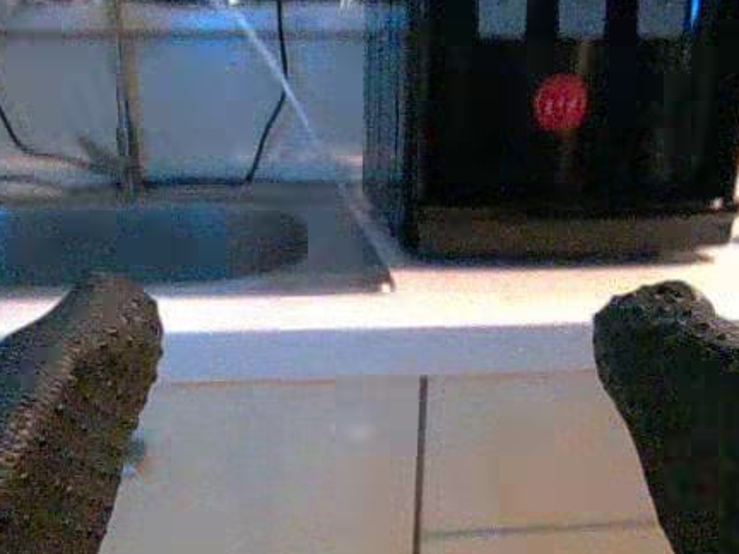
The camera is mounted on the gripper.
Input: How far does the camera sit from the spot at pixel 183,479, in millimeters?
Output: 448 mm
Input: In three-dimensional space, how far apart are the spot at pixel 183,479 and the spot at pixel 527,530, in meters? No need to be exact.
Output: 0.24 m
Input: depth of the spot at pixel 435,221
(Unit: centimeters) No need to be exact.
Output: 55 cm
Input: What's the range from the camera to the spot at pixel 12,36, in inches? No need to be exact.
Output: 32 in
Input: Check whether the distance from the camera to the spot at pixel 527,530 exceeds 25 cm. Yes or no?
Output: yes
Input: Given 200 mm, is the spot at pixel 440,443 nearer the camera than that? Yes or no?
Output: no
